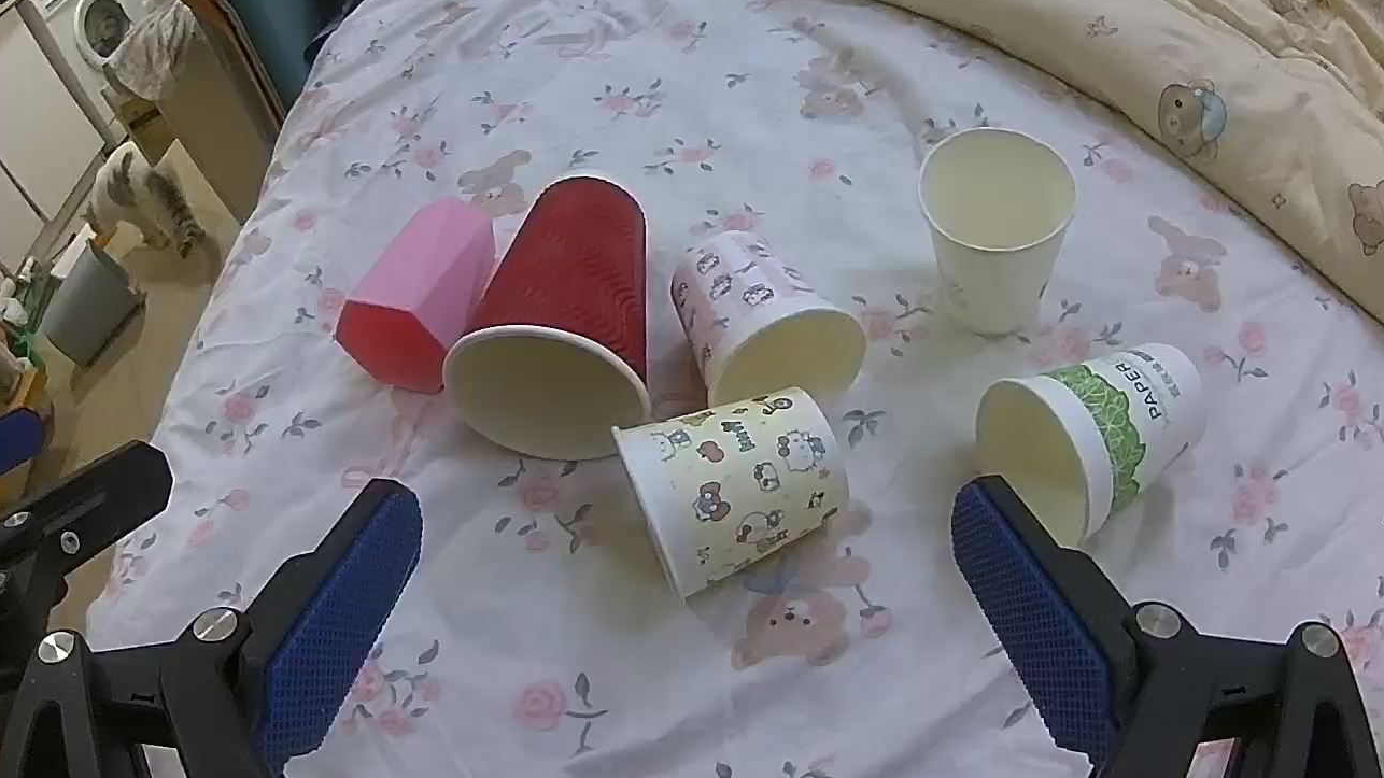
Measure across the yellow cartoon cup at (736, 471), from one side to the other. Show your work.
True span ≈ 5.7 cm
Edges: (712, 407), (769, 555)
Span in the image = √((769 - 712)² + (555 - 407)²) = 159 px
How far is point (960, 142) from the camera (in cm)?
27.6
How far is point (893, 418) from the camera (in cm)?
28.2
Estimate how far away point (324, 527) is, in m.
0.275
